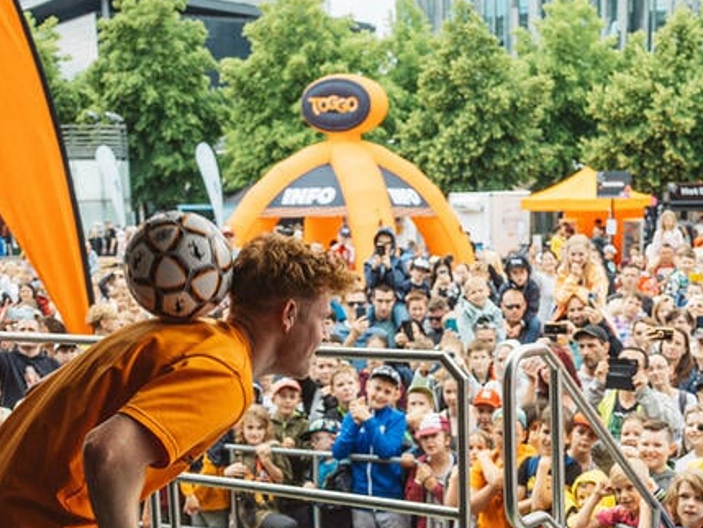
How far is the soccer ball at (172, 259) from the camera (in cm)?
274.0
